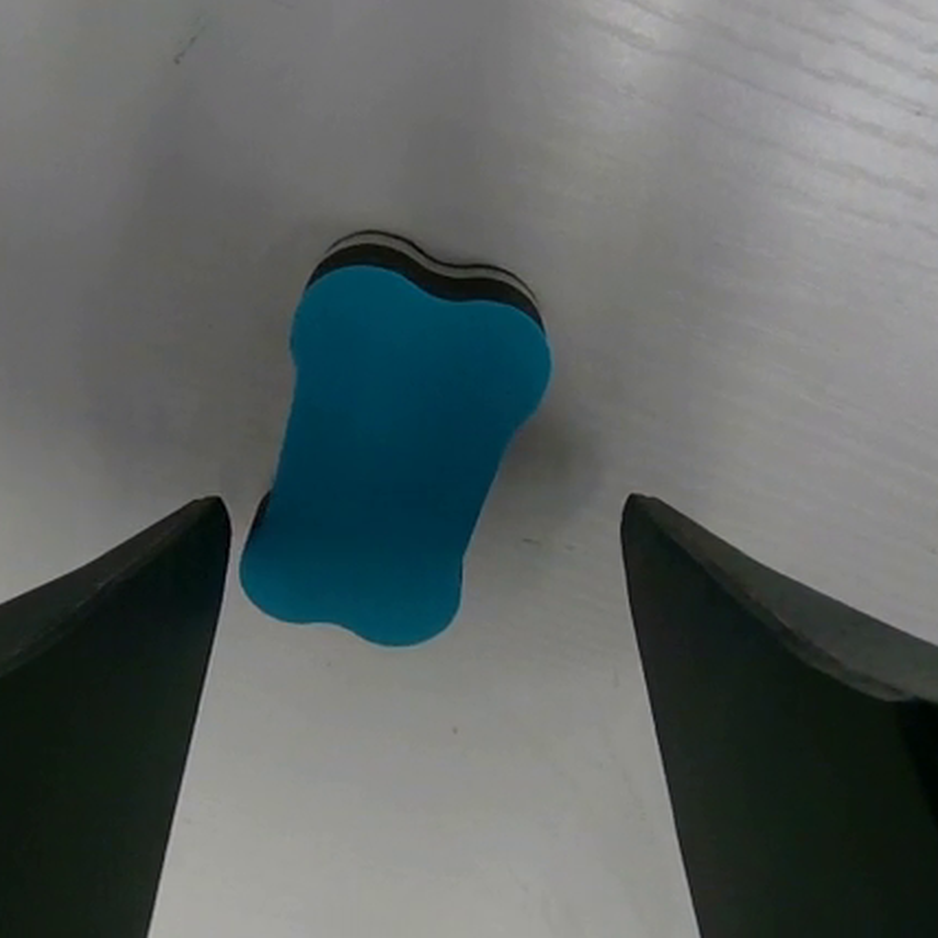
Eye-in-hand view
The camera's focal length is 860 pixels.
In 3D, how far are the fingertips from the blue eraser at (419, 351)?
approx. 33 mm

